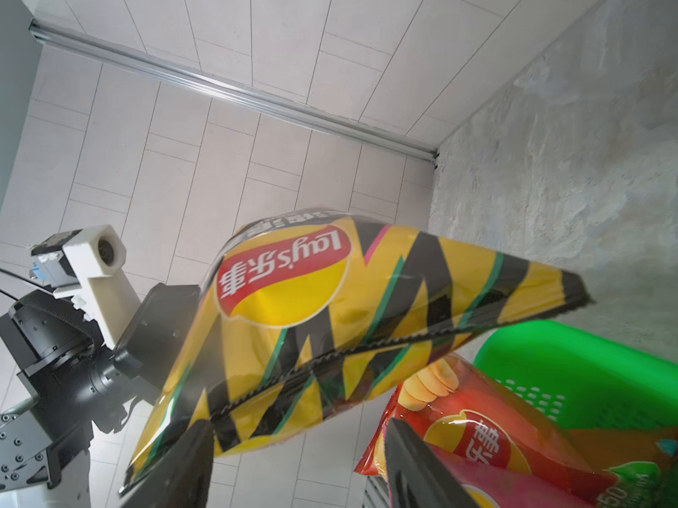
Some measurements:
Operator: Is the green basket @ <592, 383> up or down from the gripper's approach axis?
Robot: Down.
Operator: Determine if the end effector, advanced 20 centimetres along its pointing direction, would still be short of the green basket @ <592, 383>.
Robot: No.
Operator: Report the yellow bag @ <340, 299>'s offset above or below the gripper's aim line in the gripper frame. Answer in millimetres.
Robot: 35 millimetres up.
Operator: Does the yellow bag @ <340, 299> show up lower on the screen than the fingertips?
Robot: No.
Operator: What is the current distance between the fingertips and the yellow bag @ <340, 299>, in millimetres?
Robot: 43 millimetres.
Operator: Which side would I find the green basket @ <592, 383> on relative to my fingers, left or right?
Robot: Right.
